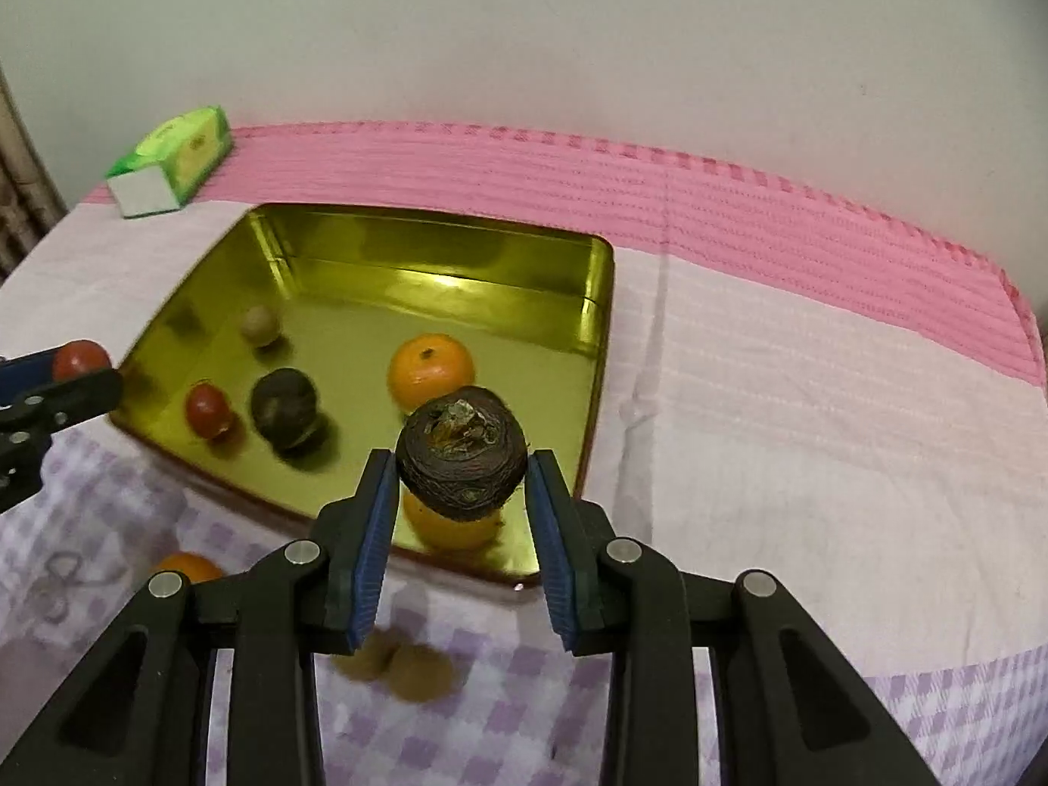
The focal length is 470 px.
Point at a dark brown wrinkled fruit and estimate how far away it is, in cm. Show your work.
Location: (461, 449)
Edges: (409, 490), (516, 419)
Size in the image = √((516 − 409)² + (490 − 419)²) = 128 px
True size ≈ 3.3 cm
Distance = focal length × true size ÷ size in the image = 470 × 3.3 ÷ 128 = 12.1 cm
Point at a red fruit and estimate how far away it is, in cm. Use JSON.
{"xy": [208, 411], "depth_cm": 21.3}
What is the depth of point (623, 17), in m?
0.30
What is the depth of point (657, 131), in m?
0.37
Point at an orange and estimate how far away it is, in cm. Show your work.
Location: (427, 367)
Edges: (388, 386), (467, 349)
Size in the image = √((467 − 388)² + (386 − 349)²) = 87 px
True size ≈ 4.0 cm
Distance = focal length × true size ÷ size in the image = 470 × 4.0 ÷ 87 = 21.6 cm
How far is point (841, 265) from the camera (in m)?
0.27
